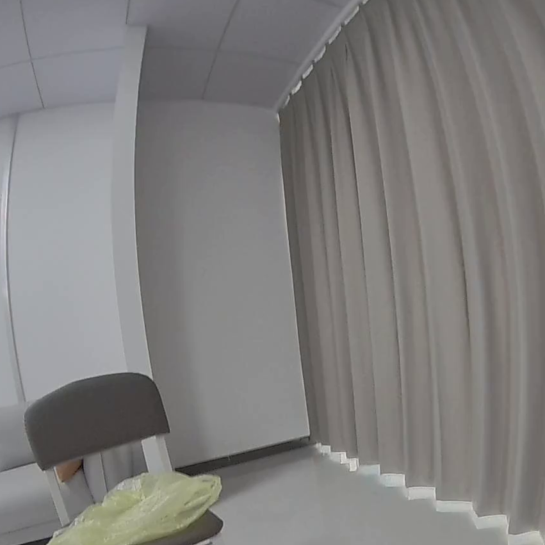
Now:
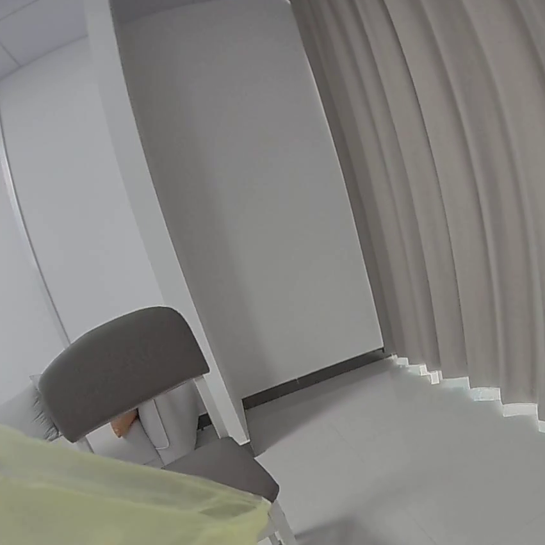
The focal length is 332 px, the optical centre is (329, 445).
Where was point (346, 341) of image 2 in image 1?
[277, 425]
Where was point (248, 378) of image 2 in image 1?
[184, 450]
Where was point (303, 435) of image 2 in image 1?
[232, 505]
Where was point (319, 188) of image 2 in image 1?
[271, 290]
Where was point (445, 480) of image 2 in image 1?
out of view
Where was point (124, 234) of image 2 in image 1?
[97, 297]
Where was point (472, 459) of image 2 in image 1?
[379, 529]
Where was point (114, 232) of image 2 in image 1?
[89, 293]
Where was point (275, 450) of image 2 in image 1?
hidden
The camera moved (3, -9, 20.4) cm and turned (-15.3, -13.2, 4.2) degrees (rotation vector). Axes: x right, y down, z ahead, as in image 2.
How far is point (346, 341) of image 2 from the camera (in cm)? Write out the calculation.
Same point in image 1: (277, 425)
Lens distortion: small
Without the rotation = (277, 425) rotated by (15.3, 13.2, -4.2) degrees = (349, 334)
Shift in y = 334 - 341 = -7 px, too small to triangulate
Depth by eye ~ 226.0 cm
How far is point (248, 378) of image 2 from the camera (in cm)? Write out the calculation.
Same point in image 1: (184, 450)
Lens distortion: too large to triangulate
Depth by eye ~ 218.8 cm
